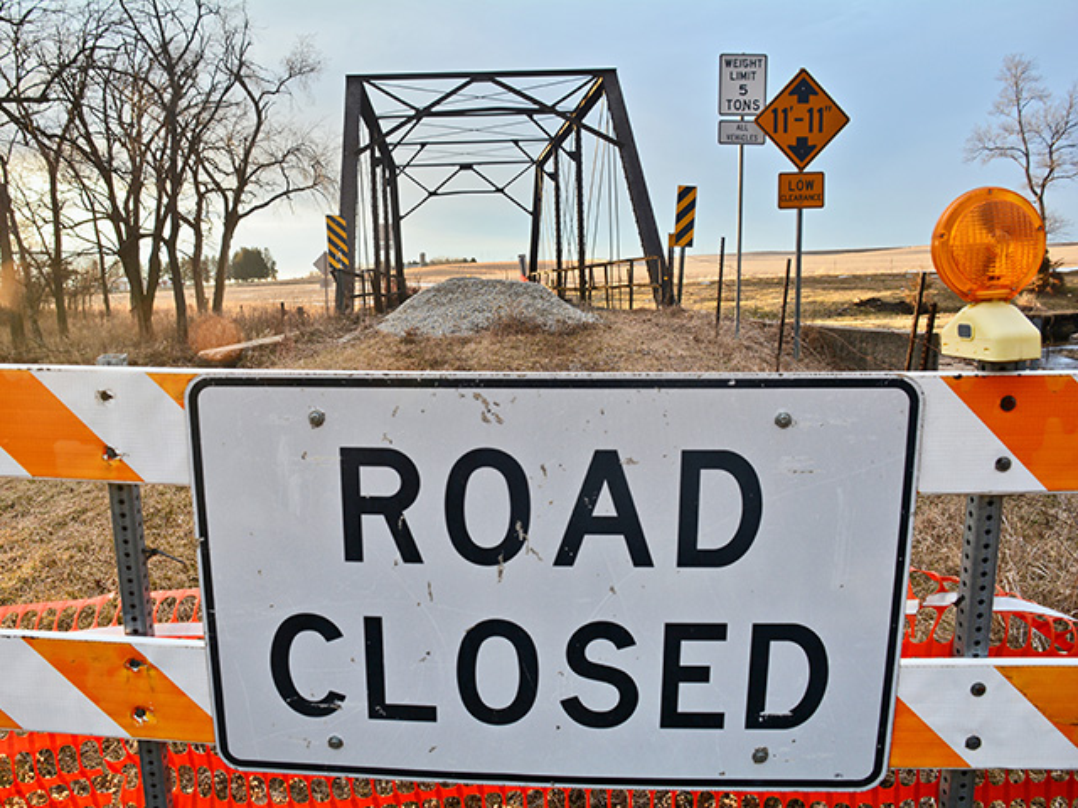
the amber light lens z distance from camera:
1.33 meters
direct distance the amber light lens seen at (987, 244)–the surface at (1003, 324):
0.13 meters
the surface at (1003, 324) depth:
1.34 meters
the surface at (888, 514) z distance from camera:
1.35 meters
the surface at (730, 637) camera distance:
1.37 meters
